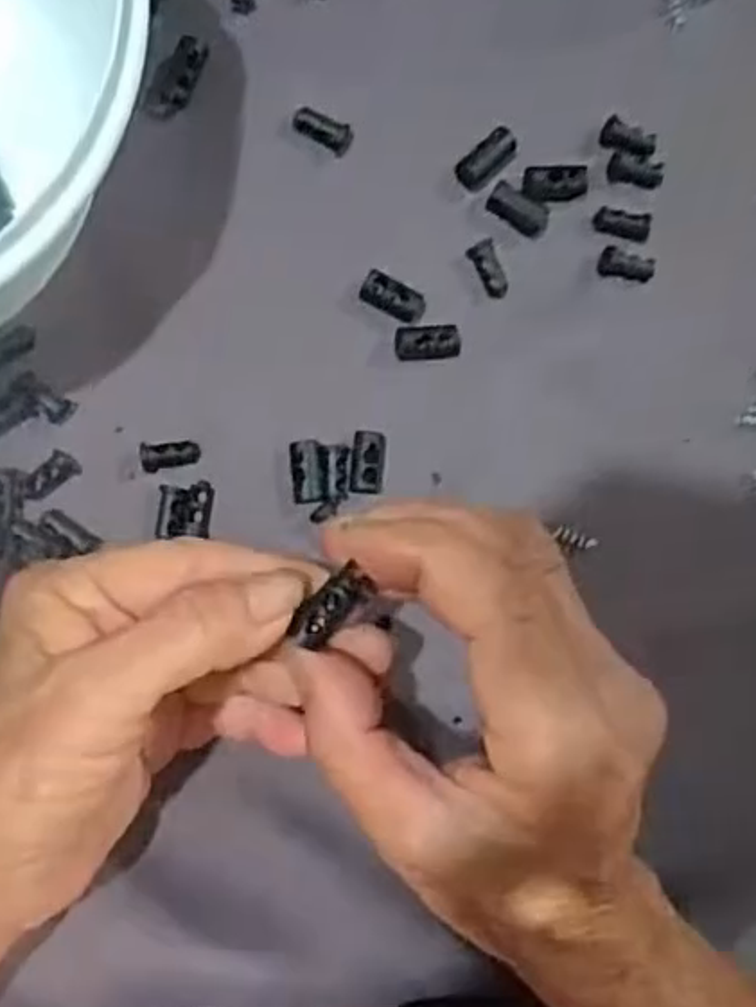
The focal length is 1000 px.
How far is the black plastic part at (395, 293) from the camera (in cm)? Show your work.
Opposite edges: (362, 280), (424, 315)
True size: about 2.1 cm
Size in pixels = sqrt((424 - 362)^2 + (315 - 280)^2) = 71 px
Depth = focal length * true size / size in pixels = 1000 * 2.1 / 71 = 29.6 cm
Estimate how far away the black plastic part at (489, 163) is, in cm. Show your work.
Opposite edges: (459, 184), (514, 134)
True size: about 2.3 cm
Size in pixels = sqrt((514 - 459)^2 + (184 - 134)^2) = 74 px
Depth = focal length * true size / size in pixels = 1000 * 2.3 / 74 = 31.1 cm
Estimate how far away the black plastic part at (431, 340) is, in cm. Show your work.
Opposite edges: (393, 344), (461, 341)
True size: about 2.1 cm
Size in pixels = sqrt((461 - 393)^2 + (344 - 341)^2) = 68 px
Depth = focal length * true size / size in pixels = 1000 * 2.1 / 68 = 30.9 cm
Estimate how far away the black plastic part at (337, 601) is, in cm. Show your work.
Opposite edges: (365, 574), (294, 646)
True size: about 2.5 cm
Size in pixels = sqrt((365 - 294)^2 + (646 - 574)^2) = 101 px
Depth = focal length * true size / size in pixels = 1000 * 2.5 / 101 = 24.8 cm
